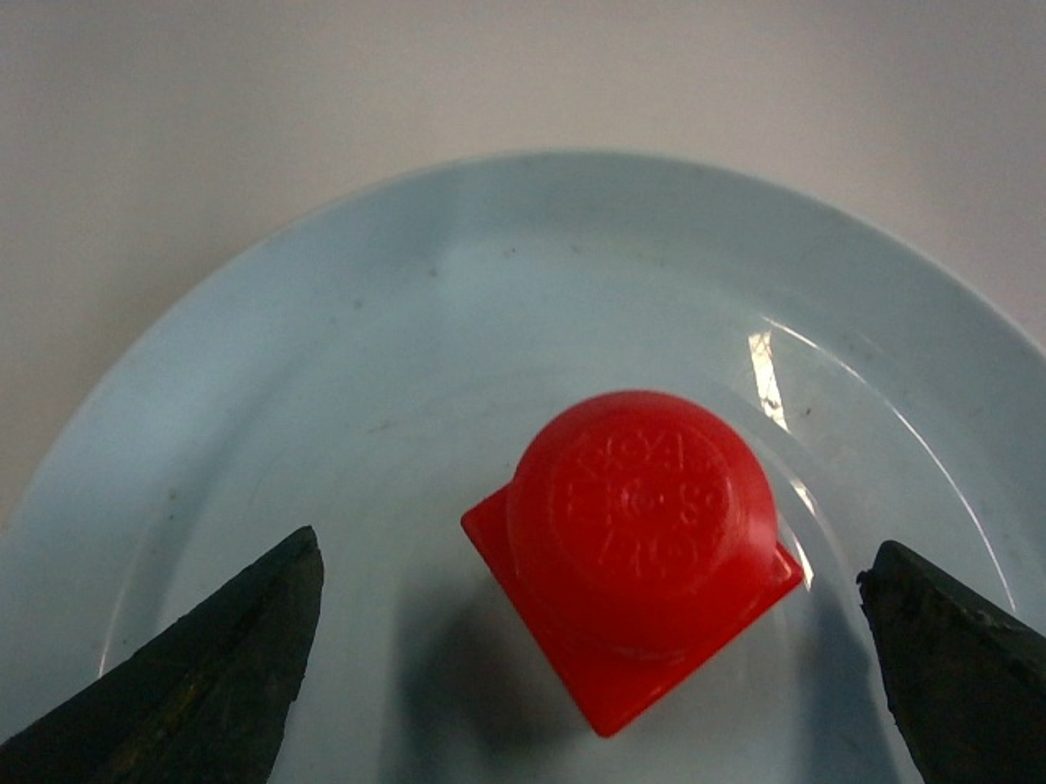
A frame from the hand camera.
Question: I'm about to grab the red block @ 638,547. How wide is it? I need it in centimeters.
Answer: approximately 3.6 centimeters

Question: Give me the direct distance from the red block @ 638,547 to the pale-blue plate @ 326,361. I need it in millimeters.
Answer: approximately 82 millimeters

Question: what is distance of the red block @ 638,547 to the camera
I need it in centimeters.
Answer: approximately 7.3 centimeters

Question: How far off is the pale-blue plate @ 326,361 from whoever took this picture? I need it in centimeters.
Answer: approximately 13.0 centimeters

